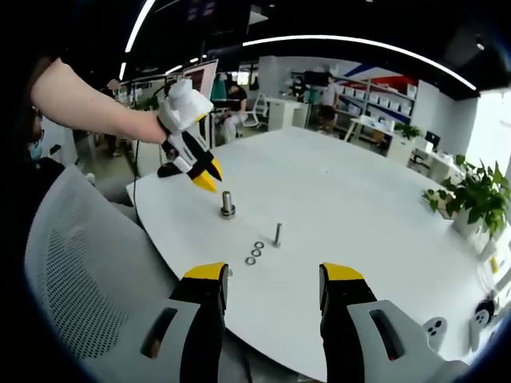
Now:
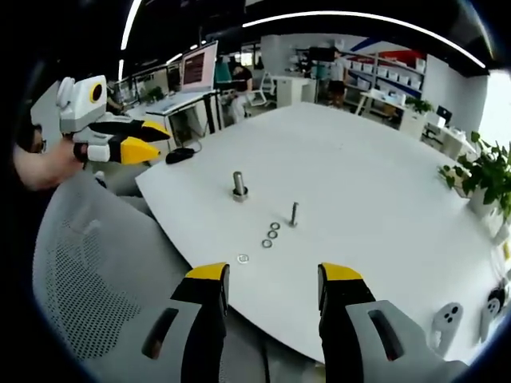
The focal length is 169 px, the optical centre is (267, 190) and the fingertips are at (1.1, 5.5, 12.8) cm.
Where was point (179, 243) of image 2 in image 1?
[166, 255]
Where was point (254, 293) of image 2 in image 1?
[237, 306]
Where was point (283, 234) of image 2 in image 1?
[266, 253]
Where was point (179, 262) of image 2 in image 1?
[166, 273]
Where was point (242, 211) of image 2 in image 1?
[228, 230]
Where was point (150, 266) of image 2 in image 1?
[138, 274]
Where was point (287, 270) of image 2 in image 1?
[269, 287]
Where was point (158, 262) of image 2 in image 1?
[146, 271]
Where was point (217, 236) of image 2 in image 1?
[203, 251]
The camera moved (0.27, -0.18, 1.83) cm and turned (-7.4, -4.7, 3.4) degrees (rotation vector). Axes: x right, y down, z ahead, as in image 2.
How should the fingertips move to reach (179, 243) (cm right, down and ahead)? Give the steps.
Match in image 1: (166, 255)
Lens distortion: too large to triangulate
Depth ≈ 28.7 cm
Right of the camera ≈ -17.4 cm
Down from the camera ≈ 10.5 cm
From the fingertips = (right, down, depth) - fingertips = (-17.4, 10.5, 28.7) - (1.1, 5.5, 12.8) = (-18.5, 5.0, 15.9) cm
Between the fingers? no
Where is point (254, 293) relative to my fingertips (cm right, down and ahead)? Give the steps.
Match in image 1: (237, 306)
Lens distortion: too large to triangulate
Depth ≈ 22.3 cm
Right of the camera ≈ -2.1 cm
Down from the camera ≈ 15.8 cm
From the fingertips = (right, down, depth) - fingertips = (-2.1, 15.8, 22.3) - (1.1, 5.5, 12.8) = (-3.2, 10.3, 9.5) cm
Between the fingers? no
